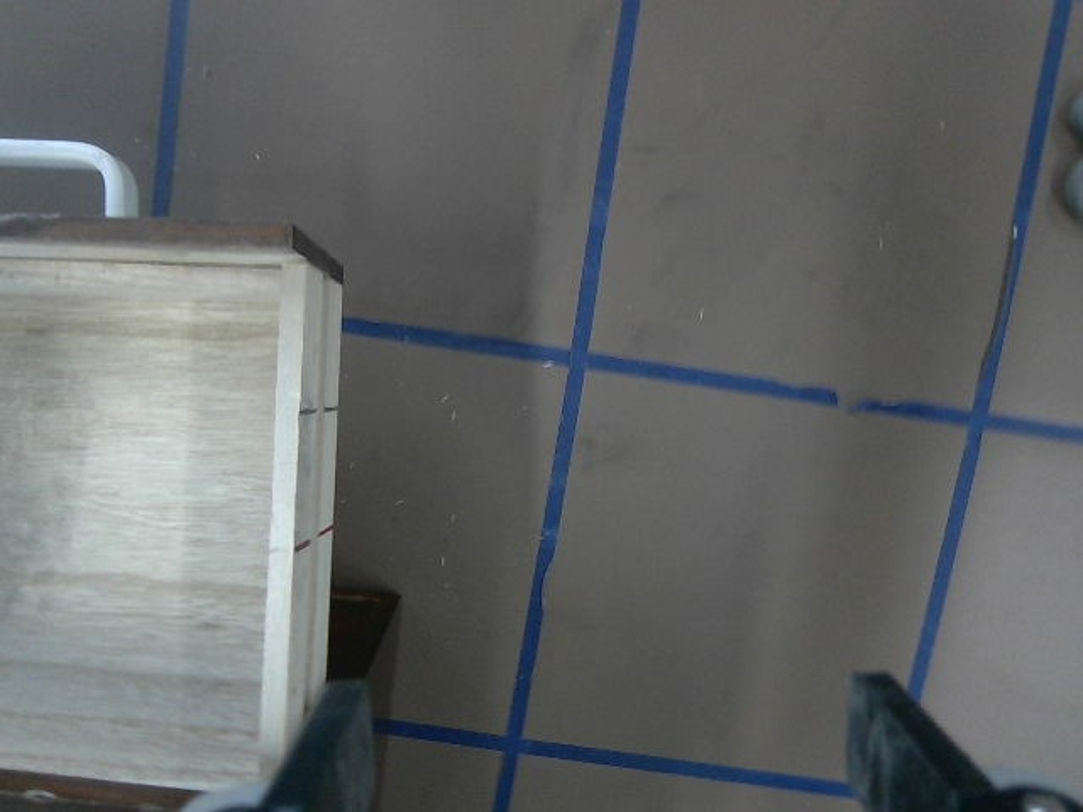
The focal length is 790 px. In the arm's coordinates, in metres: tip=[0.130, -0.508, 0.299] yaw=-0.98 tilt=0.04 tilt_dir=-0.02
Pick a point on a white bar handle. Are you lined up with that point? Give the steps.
White bar handle: at (17, 151)
Where the gripper would land: (558, 472)
Gap right in the image ≈ -0.211 m
Gap up in the image ≈ 0.155 m
Image right, in the arm's axes = (cos(yaw), sin(yaw)) = (cos(-0.98), sin(-0.98)) = (0.557, -0.830)
Image up, in the arm's axes = (-sin(yaw), cos(yaw)) = (0.830, 0.557)
Move = gap right * image right + gap up * image up = -0.211 * (0.557, -0.830) + 0.155 * (0.830, 0.557) = (0.011, 0.261) m
Goal = tip + move = (0.130, -0.508) + (0.011, 0.261) = (0.141, -0.247) m
Distance to move = sqrt(0.011^2 + 0.261^2) = 0.261 m
Lined up (within 0.02 m)? 0.261 >= 0.02, so no
